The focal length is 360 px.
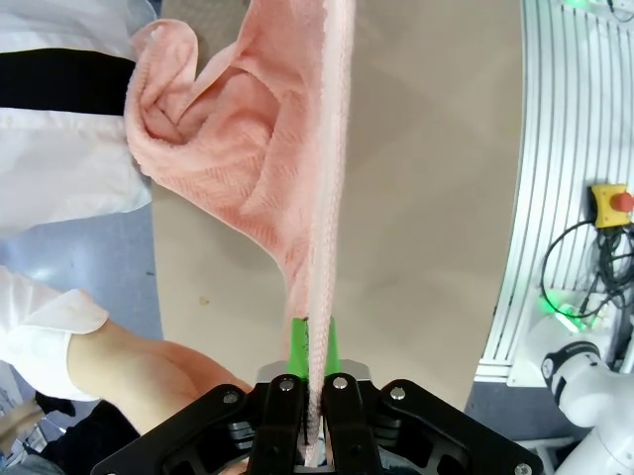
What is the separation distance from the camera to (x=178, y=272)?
0.618 m

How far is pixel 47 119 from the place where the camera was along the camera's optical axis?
0.355 metres

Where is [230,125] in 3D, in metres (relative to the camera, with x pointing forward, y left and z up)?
(0.479, 0.120, 0.167)

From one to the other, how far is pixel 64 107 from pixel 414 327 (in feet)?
2.039

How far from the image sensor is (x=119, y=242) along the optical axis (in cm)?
168.9

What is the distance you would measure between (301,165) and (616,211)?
579mm

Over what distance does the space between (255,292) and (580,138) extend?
68.5 cm

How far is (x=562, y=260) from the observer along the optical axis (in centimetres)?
61.3

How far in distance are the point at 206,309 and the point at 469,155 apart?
0.509m

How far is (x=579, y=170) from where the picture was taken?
0.564 metres

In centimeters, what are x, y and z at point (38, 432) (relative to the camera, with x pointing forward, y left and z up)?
(242.0, 275.7, -188.4)

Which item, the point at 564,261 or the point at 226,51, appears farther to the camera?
the point at 564,261

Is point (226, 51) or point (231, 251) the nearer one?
point (226, 51)

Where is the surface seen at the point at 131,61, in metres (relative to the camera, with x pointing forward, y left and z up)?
(0.483, 0.302, 0.298)

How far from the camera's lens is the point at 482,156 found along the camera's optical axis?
474mm

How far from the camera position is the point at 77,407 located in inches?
86.85

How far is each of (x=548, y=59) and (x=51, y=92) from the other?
2.707ft

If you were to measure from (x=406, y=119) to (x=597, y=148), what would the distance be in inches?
17.25

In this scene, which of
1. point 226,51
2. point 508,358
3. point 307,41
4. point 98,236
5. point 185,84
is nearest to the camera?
point 307,41

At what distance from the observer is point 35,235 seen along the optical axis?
1837 mm

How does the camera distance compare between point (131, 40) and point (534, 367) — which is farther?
point (534, 367)

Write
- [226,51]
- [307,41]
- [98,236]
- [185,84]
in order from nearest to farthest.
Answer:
[307,41] < [226,51] < [185,84] < [98,236]

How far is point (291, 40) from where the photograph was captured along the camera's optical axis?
44.8 cm
